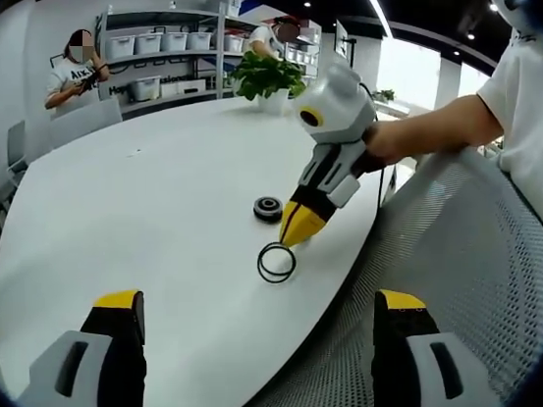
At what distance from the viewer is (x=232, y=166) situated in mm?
441

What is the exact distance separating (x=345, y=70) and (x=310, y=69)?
4.865 meters

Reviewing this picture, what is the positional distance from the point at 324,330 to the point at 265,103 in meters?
0.937

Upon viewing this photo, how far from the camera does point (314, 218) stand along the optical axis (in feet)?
0.658

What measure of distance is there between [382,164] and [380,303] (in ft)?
0.639

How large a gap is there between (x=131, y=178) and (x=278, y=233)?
347 millimetres

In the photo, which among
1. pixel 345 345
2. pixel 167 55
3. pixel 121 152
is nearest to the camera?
pixel 345 345

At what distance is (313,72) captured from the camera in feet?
13.456

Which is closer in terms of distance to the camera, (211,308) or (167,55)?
(211,308)

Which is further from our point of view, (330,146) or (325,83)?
(330,146)

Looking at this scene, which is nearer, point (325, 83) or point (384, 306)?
point (384, 306)

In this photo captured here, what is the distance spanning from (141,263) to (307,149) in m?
0.480

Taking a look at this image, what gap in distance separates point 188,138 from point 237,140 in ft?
0.527

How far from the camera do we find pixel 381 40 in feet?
12.236

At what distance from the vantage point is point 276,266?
0.237 metres

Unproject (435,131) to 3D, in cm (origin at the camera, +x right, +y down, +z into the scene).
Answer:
(21.9, -9.4, 20.0)

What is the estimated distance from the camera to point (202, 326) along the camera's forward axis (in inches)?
6.65

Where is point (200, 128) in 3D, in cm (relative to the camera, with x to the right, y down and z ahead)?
(-25.1, -26.5, 67.6)

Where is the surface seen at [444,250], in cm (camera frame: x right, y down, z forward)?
(19.2, 5.3, 16.7)

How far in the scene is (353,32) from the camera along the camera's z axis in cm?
402.5

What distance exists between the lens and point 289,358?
149 millimetres

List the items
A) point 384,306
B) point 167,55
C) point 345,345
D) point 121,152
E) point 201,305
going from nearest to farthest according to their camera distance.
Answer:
1. point 384,306
2. point 345,345
3. point 201,305
4. point 121,152
5. point 167,55

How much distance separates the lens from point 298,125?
0.765 metres
